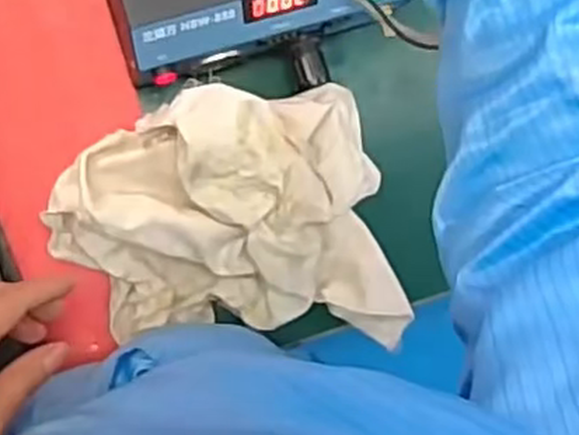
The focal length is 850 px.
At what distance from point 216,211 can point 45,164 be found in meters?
0.167

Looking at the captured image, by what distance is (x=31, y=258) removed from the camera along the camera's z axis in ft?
2.078

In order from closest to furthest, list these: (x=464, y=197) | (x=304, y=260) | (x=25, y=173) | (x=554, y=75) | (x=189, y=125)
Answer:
(x=554, y=75), (x=464, y=197), (x=189, y=125), (x=304, y=260), (x=25, y=173)

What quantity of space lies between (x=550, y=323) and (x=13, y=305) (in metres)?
0.267

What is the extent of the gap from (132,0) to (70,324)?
0.789 ft

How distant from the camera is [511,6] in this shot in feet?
1.291

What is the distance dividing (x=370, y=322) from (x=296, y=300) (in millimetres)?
85

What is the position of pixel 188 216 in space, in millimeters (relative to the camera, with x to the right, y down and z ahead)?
(-69, 0, 576)

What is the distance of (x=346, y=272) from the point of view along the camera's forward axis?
0.662 m

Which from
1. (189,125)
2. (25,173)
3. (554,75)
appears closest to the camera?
(554,75)

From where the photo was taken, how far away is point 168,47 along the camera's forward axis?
569 mm

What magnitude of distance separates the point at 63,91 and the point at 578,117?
40.3 centimetres

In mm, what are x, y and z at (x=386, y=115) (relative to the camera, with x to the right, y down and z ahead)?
(77, -81, 688)

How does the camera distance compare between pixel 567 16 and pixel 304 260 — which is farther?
pixel 304 260

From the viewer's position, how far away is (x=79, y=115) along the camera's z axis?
2.109 ft

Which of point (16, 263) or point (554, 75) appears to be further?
point (16, 263)

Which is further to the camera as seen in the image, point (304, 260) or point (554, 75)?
point (304, 260)

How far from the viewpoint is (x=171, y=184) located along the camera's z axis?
572mm

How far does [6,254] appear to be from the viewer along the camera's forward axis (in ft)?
1.960

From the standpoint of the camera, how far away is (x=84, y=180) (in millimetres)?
566

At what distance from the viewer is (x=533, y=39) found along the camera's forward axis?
1.240 ft

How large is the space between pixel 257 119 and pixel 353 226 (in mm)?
167

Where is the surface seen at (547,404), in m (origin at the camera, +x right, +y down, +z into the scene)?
(0.087, 0.063, 0.295)
